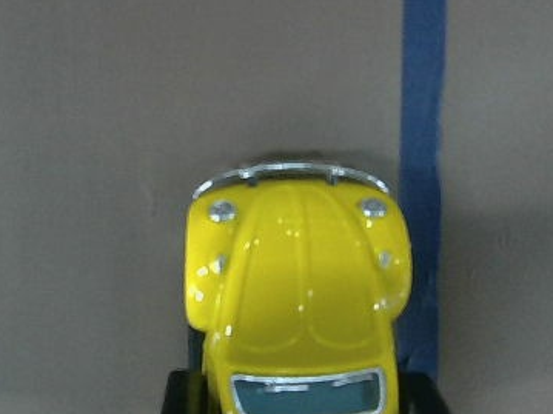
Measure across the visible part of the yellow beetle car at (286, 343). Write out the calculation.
True size ≈ 3.7 cm
Opposite edges: (202, 343), (393, 343)
Size in the image = 393 − 202 = 191 px
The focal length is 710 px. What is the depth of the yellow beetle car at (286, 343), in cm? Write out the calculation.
Distance from the camera = focal length × true size / size in the image = 710 × 3.7 / 191 = 13.8 cm
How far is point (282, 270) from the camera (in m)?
0.14
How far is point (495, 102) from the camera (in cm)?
16.6
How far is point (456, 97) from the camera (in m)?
0.17
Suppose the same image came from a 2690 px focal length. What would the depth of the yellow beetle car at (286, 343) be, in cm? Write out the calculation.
Distance from the camera = focal length × true size / size in the image = 2690 × 3.7 / 191 = 52.1 cm
